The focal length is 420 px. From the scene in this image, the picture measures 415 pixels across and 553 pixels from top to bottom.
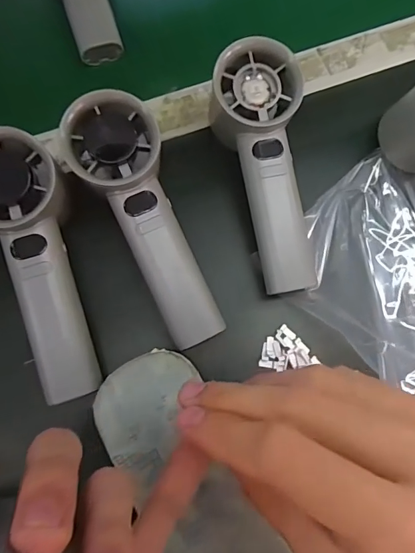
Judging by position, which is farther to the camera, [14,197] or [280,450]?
[14,197]

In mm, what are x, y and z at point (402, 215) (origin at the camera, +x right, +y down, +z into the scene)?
(141, -45, 293)

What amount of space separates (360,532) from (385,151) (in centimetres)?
26.2

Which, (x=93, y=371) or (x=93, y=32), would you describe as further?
(x=93, y=32)

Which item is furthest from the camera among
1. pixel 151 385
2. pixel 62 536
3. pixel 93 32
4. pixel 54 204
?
pixel 93 32

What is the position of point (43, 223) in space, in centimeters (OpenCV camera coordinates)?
(-9.6, -3.2, 24.7)

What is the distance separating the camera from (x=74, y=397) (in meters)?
0.251

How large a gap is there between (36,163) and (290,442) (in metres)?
0.209

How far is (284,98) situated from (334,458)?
0.217 metres

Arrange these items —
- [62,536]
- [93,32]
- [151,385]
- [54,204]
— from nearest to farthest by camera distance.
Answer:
1. [62,536]
2. [151,385]
3. [54,204]
4. [93,32]

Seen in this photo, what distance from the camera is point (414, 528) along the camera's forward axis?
106mm

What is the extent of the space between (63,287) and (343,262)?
18.2cm

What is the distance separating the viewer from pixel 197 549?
21.8 centimetres

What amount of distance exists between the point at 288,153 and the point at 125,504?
0.715 ft

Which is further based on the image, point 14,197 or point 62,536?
point 14,197

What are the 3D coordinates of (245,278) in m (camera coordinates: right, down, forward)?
(0.027, 0.001, 0.292)

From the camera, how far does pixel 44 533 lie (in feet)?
0.354

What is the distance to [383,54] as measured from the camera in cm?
32.5

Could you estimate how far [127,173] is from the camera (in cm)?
24.8

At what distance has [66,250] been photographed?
258mm

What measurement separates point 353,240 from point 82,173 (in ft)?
0.592

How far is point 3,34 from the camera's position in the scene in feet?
2.672

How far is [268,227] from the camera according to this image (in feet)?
0.875
